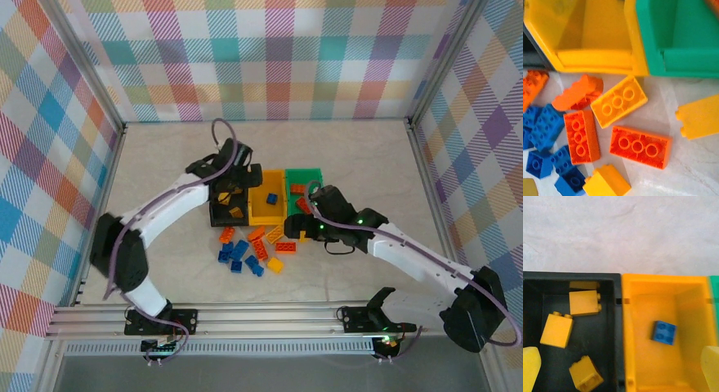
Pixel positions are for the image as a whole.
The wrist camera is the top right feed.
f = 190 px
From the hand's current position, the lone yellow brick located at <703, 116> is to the right.
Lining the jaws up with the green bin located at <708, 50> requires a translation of 61 millimeters to the right and 51 millimeters up.
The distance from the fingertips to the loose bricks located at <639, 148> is 117 millimeters.
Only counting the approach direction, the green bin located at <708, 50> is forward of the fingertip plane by 87 millimeters.
